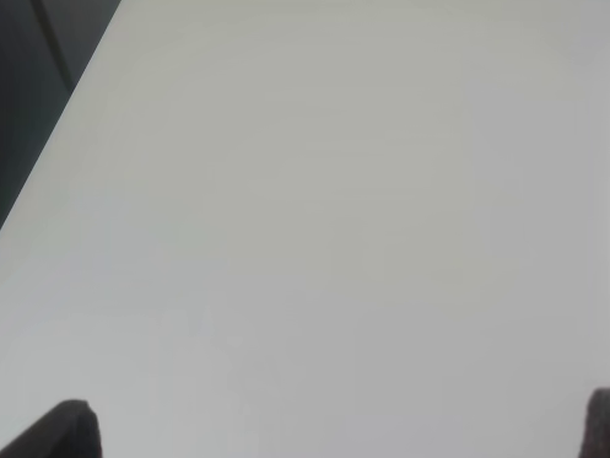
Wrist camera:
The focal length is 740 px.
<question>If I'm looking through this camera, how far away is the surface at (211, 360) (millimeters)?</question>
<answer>I'd say 423 millimeters.</answer>
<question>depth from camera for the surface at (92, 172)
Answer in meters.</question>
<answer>Roughly 0.525 meters.</answer>
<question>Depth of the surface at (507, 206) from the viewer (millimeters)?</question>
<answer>Approximately 490 millimeters.</answer>
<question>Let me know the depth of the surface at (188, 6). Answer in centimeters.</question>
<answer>65.1 centimeters from the camera.</answer>
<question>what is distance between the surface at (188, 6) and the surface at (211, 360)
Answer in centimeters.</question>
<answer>About 35.4 centimeters, straight-line.</answer>
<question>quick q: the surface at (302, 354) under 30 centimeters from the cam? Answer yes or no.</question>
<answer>No.</answer>
